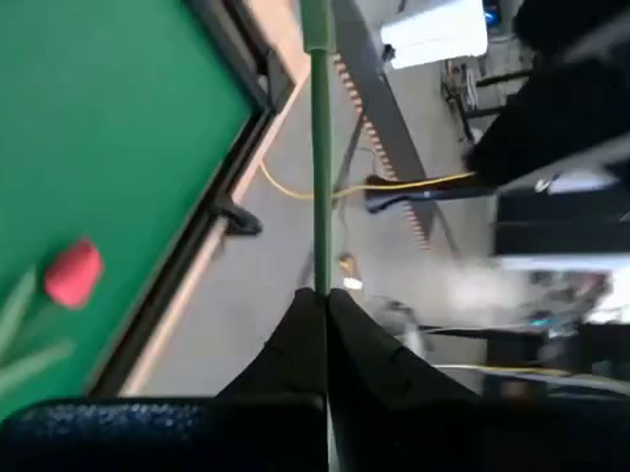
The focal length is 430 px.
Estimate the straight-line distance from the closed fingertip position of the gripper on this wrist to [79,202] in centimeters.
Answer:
30.1

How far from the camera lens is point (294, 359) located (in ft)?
0.226

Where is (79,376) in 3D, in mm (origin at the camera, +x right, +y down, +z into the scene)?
(-190, 114, 325)

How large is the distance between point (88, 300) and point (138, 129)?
164 millimetres

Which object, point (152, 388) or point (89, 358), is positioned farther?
point (152, 388)

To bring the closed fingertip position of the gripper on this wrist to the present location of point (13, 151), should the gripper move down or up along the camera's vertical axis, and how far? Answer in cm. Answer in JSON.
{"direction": "up", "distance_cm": 8.1}

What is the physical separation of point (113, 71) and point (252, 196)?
9.48 inches

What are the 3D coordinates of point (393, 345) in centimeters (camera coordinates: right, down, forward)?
(1.3, 1.9, 7.5)

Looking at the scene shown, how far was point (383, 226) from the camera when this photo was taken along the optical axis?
3403mm

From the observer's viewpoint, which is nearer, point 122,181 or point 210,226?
point 122,181

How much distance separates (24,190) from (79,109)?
0.277 feet

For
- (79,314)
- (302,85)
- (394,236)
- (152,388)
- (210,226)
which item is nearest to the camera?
(79,314)

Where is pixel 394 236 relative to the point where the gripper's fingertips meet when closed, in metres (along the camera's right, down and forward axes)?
(0.645, -0.013, 3.471)

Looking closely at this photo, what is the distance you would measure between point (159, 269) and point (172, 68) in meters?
0.207

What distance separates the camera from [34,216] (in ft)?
0.990

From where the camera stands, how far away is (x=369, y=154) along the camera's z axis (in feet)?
10.320

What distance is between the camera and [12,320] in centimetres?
28.4

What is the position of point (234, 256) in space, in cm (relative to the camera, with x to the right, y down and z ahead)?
(-10.3, 2.6, 52.9)

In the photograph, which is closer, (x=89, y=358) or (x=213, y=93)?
(x=89, y=358)

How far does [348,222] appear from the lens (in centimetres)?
287.7

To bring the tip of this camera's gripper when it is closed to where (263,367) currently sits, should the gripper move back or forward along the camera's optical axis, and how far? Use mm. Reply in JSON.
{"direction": "back", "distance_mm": 44}

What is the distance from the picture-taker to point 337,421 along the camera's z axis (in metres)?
0.087

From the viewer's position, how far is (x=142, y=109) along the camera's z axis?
1.287 ft

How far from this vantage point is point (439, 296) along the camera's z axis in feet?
14.682

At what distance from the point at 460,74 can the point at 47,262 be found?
516.9 centimetres

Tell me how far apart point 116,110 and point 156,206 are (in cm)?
9.4

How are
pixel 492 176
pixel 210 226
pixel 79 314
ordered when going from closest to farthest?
1. pixel 492 176
2. pixel 79 314
3. pixel 210 226
